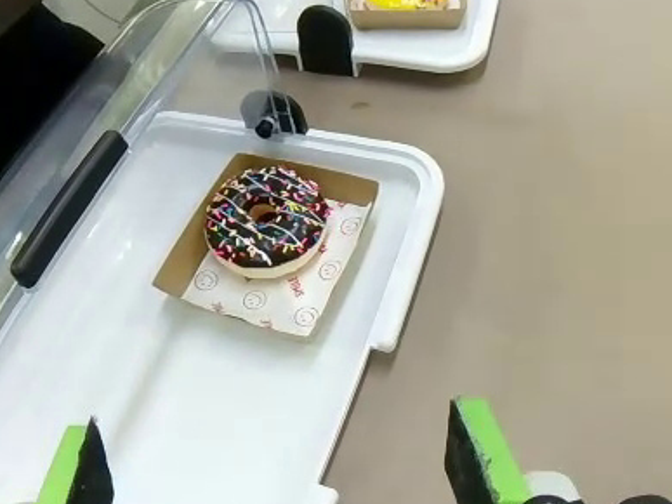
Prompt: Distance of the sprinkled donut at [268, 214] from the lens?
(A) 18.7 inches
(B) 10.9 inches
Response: A

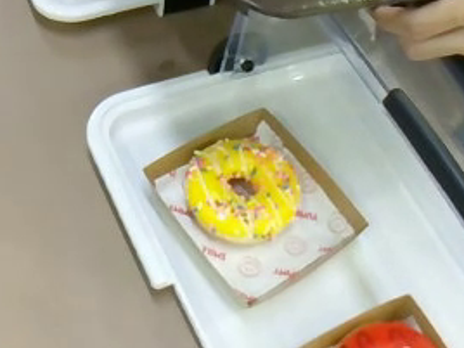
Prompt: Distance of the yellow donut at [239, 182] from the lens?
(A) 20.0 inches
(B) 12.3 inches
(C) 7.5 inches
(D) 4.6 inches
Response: A

